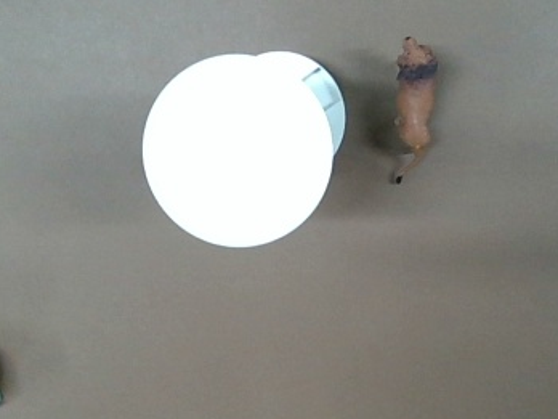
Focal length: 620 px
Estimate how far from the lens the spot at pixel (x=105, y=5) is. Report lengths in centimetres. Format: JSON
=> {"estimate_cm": 59.4}
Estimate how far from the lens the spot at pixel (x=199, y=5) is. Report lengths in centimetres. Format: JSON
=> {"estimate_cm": 58.6}
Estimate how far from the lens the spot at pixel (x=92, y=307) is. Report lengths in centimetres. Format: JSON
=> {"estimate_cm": 65.7}
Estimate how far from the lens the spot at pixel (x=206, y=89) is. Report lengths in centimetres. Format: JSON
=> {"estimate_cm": 37.7}
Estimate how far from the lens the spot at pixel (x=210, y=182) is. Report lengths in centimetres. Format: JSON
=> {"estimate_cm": 38.2}
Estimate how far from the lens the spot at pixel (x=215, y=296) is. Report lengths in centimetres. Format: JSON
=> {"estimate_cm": 64.1}
